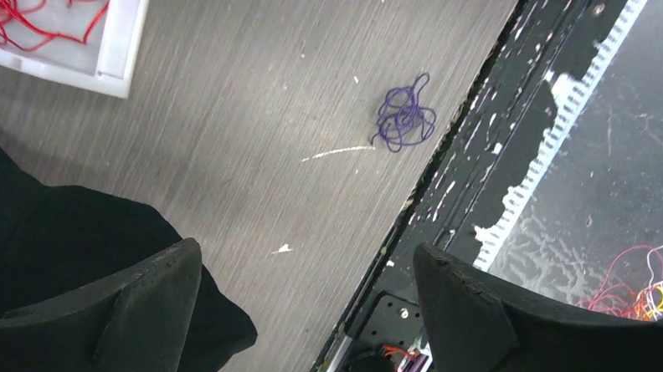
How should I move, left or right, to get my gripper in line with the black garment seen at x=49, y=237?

left

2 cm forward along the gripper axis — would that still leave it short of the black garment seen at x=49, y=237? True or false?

true

